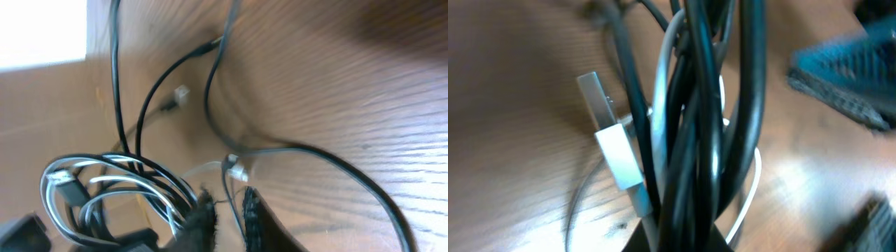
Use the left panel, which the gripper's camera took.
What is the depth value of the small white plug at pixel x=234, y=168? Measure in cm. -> around 26.4 cm
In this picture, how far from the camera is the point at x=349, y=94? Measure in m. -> around 0.137 m
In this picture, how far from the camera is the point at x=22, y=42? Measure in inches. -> around 27.3 in
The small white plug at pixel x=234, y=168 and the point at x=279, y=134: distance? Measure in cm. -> around 8.9 cm
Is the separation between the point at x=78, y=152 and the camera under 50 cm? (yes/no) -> no
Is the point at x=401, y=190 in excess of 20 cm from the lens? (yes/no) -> no
